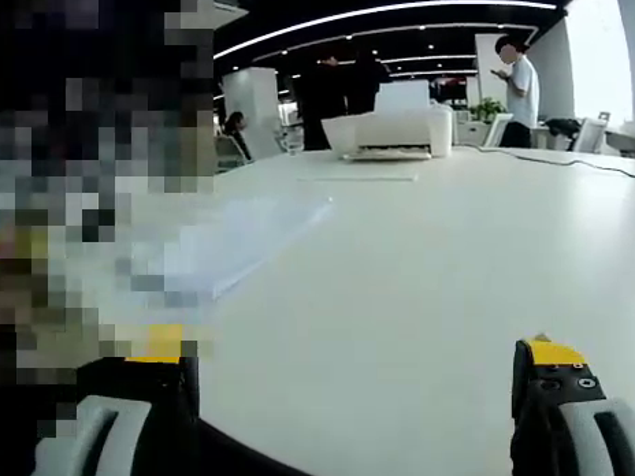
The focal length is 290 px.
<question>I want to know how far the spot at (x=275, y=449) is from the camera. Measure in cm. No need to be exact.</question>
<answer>12 centimeters</answer>
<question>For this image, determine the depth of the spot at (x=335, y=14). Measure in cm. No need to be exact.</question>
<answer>340 centimeters</answer>
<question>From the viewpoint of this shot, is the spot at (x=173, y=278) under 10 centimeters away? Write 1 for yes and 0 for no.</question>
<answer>0</answer>
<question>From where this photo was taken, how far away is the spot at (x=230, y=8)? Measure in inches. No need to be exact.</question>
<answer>97 inches</answer>
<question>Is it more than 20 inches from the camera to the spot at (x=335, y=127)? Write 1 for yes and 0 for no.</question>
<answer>1</answer>
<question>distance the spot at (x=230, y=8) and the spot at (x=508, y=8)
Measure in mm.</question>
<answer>4267 millimeters</answer>
